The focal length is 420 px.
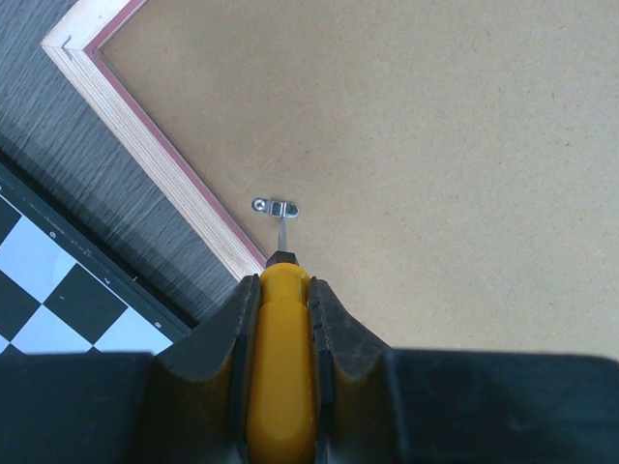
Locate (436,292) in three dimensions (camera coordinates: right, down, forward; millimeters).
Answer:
(65, 31, 216)

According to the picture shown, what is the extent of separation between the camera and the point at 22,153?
215mm

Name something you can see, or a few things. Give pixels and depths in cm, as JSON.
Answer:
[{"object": "yellow-handled screwdriver", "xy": [277, 387], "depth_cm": 8.7}, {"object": "small metal clip", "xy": [278, 207], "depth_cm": 20.7}]

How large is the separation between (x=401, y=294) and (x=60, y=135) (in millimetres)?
195

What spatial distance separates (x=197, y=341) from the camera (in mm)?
85

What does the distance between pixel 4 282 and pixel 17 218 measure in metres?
0.04

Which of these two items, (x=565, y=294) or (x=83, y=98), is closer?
(x=83, y=98)

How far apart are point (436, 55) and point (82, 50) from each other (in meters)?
0.15

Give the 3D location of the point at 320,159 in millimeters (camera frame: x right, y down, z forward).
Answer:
(5, -34, 198)

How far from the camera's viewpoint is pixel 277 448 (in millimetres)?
76

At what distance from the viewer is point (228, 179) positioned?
205 millimetres

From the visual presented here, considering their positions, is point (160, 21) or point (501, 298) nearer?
point (160, 21)

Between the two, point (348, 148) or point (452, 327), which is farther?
point (452, 327)

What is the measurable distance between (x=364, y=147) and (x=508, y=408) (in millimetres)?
172

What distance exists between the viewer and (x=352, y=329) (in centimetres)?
9.5

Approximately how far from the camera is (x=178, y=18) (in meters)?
0.18

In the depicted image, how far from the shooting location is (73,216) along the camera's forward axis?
0.712 feet

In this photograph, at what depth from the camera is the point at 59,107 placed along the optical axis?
0.677 feet
